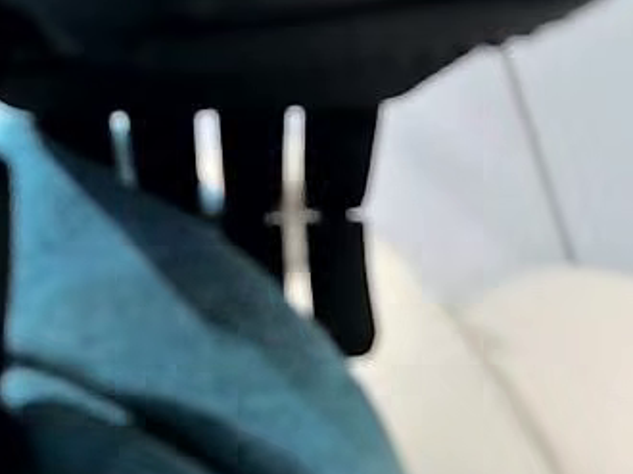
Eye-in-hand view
For this image, determine the depth of point (125, 355). [cm] Round it. Maybe 8 cm.
How far is point (305, 227) from where the picture was taken (cm)? Round it. 11 cm from the camera.
Which would the camera see as farther away: point (35, 338) or point (288, 131)? My answer is point (288, 131).
From the camera, how far is point (167, 212) (cm)? Round it. 9 cm or so.
Is the separation between point (305, 281) and the camera under 6 cm? (yes/no) no
Give me the depth of point (292, 313). [cm] Round it. Estimated at 10 cm.
